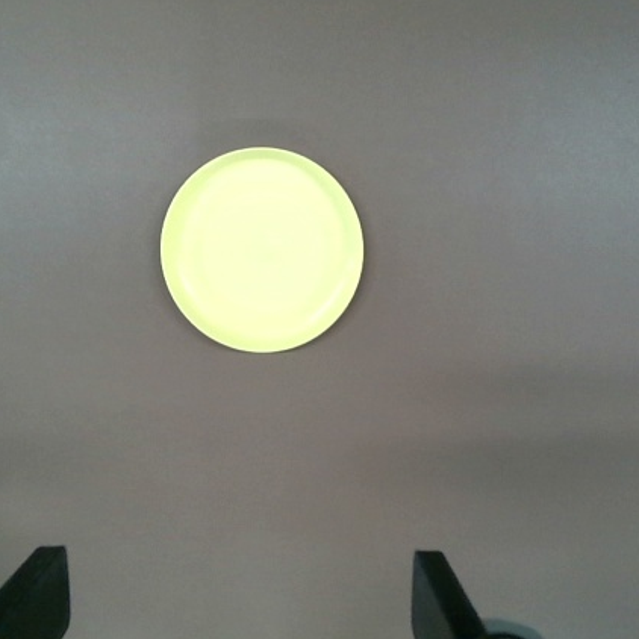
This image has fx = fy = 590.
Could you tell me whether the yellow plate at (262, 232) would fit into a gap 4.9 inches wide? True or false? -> false
